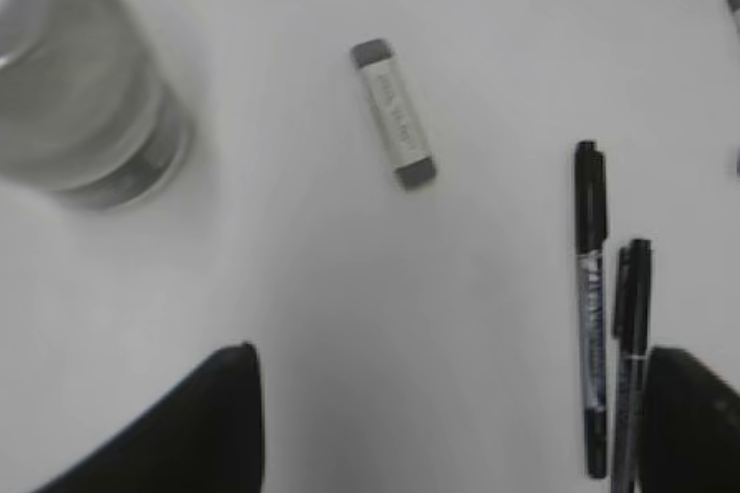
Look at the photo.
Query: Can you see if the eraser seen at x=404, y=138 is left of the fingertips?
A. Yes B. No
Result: A
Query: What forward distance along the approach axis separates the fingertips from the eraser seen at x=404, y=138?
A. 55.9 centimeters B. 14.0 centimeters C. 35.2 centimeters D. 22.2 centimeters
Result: D
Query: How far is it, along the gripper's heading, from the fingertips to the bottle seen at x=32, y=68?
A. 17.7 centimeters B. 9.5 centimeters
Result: B
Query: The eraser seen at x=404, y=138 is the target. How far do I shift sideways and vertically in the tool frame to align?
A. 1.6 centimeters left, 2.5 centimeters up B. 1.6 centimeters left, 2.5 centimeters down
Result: B
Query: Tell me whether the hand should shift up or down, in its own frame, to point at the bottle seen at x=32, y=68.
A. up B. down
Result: A
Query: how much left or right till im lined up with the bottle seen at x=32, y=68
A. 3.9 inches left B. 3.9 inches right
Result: A
